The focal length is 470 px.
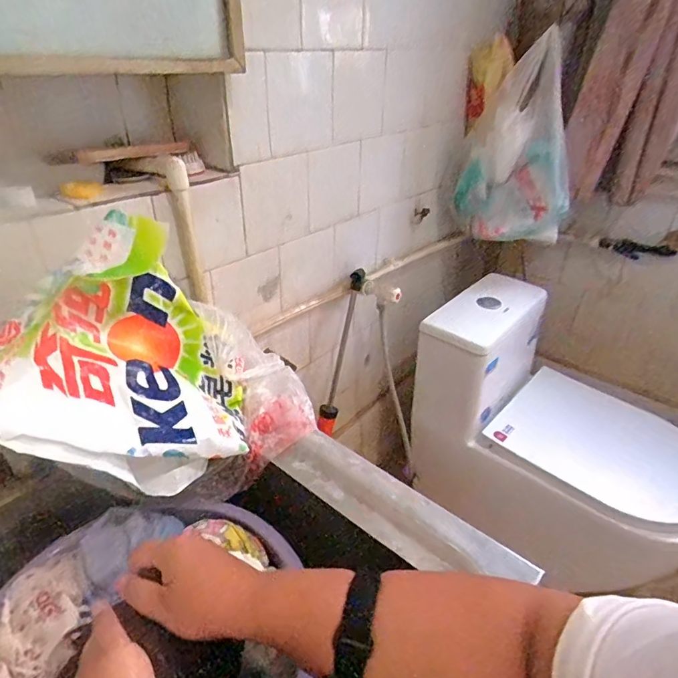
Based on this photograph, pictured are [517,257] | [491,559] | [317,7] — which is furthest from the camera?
[517,257]

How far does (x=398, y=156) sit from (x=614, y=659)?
0.920m

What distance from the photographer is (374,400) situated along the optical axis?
1.260m

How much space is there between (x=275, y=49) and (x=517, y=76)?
505 millimetres

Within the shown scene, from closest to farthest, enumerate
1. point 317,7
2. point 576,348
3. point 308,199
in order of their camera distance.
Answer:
point 317,7
point 308,199
point 576,348

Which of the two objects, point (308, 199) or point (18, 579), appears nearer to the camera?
point (18, 579)

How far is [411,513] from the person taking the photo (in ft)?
1.639

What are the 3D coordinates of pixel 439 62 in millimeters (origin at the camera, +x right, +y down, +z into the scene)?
(211, -580, 982)

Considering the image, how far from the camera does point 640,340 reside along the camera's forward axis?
122.0 centimetres

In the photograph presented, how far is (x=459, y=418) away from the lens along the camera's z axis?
43.14 inches

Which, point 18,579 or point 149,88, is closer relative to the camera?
point 18,579

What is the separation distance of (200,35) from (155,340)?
1.248ft

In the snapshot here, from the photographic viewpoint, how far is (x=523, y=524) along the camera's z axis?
3.687ft

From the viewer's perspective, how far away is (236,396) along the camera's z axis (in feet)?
2.024

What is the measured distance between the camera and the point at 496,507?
1.139m

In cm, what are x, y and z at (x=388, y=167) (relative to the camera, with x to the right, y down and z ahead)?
(10.2, -35.4, 96.9)

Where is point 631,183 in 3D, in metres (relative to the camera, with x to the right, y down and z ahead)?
(0.618, -0.328, 0.990)

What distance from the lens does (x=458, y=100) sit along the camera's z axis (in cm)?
100.4

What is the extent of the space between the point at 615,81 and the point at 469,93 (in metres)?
0.269

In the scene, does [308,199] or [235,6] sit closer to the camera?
[235,6]

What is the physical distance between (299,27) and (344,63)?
0.108 metres

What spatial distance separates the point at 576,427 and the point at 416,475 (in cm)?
51.8

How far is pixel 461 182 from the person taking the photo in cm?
104.6
